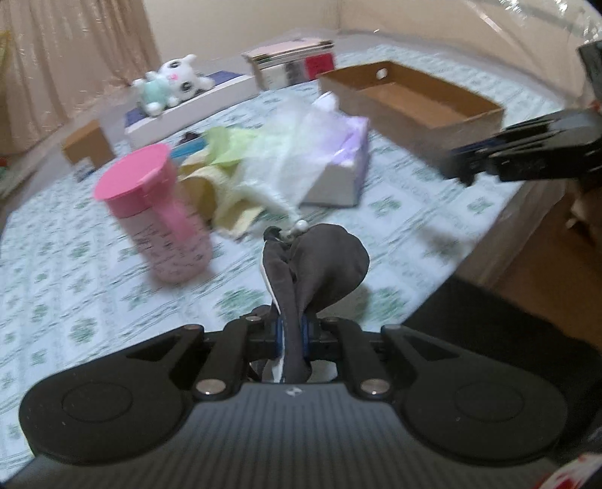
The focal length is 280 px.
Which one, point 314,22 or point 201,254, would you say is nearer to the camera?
point 201,254

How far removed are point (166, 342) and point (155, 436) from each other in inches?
1.77

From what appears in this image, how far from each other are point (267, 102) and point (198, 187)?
0.425 m

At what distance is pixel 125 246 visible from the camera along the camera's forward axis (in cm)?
35.8

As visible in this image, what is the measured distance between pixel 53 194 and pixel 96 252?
42.9cm

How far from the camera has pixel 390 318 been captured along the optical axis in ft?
0.779

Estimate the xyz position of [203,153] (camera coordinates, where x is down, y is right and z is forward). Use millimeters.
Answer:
(-102, -109, 315)

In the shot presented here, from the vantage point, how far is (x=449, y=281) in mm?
250

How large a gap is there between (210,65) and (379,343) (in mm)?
1517

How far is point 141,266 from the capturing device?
12.83 inches

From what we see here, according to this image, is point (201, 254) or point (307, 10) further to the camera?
point (307, 10)

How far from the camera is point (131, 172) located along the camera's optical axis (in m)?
0.231

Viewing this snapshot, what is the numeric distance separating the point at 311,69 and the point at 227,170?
1.902ft

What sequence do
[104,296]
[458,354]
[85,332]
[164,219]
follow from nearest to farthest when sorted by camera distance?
[458,354], [164,219], [85,332], [104,296]

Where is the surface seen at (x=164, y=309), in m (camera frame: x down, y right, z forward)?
(0.077, -0.141, 0.279)

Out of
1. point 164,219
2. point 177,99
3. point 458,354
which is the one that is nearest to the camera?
point 458,354

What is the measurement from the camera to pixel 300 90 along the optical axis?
0.648 meters

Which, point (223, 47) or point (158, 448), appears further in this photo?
point (223, 47)

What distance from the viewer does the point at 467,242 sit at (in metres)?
0.277

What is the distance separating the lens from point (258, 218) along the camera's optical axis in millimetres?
352

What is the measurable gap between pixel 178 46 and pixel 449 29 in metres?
1.415

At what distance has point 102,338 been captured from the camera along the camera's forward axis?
258 millimetres

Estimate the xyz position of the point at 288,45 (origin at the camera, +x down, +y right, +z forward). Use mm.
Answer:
(-578, -17, 704)
